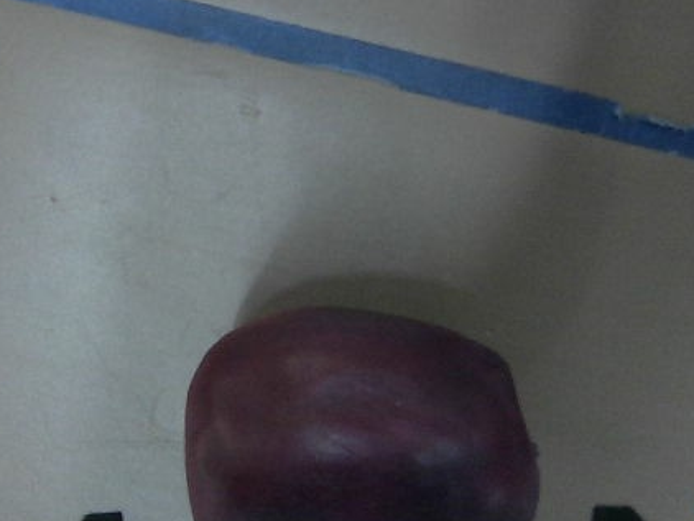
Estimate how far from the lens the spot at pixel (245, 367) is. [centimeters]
17.7

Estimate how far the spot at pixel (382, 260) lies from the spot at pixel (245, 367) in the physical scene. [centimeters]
5.5

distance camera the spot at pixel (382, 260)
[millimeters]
212

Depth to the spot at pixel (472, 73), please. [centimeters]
19.9

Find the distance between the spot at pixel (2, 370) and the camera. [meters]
0.225

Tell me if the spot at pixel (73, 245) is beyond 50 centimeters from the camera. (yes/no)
No.

